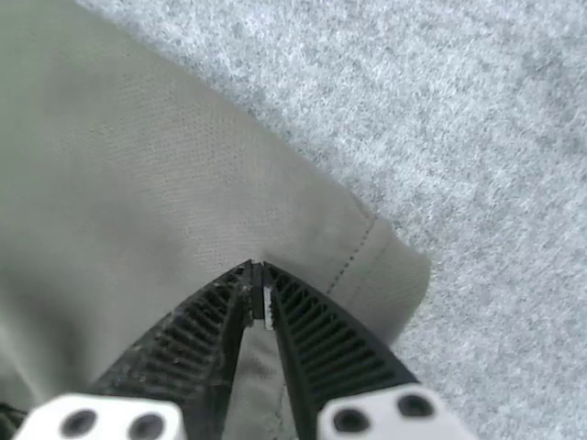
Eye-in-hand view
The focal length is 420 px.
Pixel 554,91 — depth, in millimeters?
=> 147
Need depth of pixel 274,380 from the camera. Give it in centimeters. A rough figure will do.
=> 15
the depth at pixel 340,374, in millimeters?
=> 86
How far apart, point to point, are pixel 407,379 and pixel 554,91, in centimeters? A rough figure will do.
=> 12
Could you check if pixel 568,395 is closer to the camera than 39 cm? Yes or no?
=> yes
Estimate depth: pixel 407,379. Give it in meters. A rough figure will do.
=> 0.08
